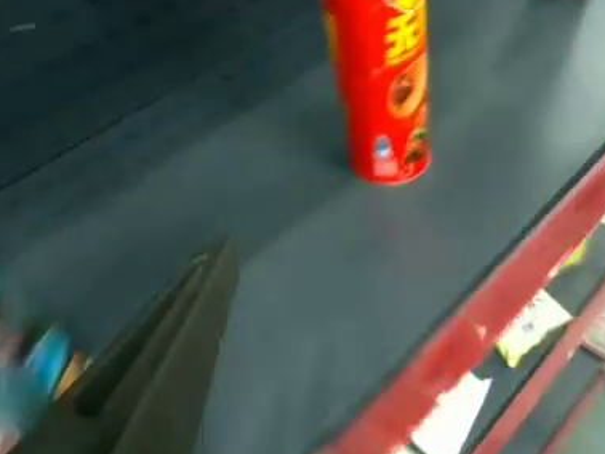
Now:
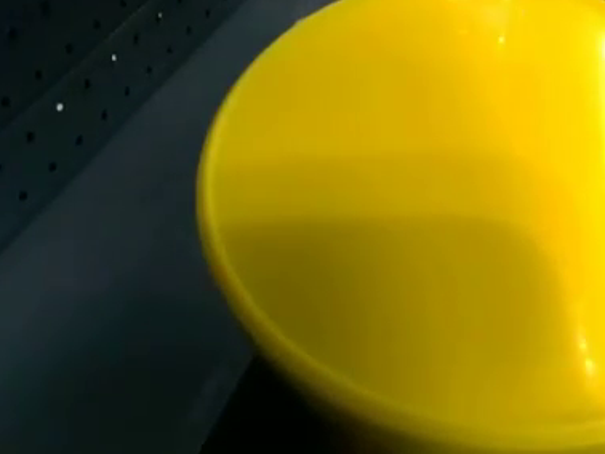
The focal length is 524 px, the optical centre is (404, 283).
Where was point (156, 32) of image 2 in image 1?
out of view
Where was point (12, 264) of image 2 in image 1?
[307, 84]
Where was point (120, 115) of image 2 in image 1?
hidden
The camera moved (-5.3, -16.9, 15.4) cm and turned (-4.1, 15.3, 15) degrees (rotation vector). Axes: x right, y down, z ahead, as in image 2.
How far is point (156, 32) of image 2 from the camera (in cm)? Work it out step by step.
In image 1: out of view, so can't triangulate
Depth: about 37.7 cm
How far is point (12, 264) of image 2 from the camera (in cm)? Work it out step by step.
In image 1: (307, 84)
Lens distortion: small
With the camera's turn undone = (307, 84) rotated by (4.1, -15.3, -15) degrees = (84, 72)
Parallax in y = 72 - 264 = -192 px
Pixels from centre = 72 - 283 = -211 px
Depth = (focal length * move down - pixels from centre * move ahead) / parallax = (524 * (-16.9) - (-211) * 15.4) / (-192) = (-8855.6 - (-3249.4)) / (-192) = -5606.2 / (-192) = 29.2 cm
